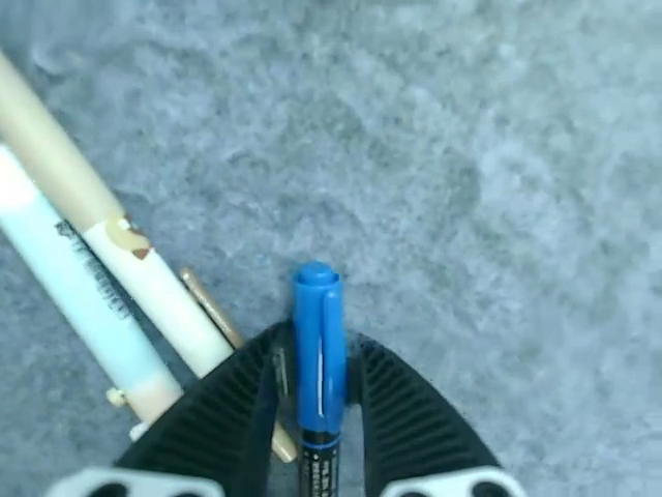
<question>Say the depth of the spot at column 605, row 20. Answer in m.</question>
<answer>It's about 0.097 m away.</answer>
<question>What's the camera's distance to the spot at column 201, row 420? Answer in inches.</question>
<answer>Its depth is about 3.5 in.</answer>
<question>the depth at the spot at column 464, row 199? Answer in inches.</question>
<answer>The spot at column 464, row 199 sits about 4.3 in away.</answer>
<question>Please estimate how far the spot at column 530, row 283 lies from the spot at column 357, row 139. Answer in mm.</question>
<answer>I get 55 mm.</answer>
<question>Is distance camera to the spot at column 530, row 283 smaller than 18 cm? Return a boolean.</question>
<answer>true</answer>
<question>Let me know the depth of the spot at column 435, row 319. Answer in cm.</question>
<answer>It's 11.8 cm away.</answer>
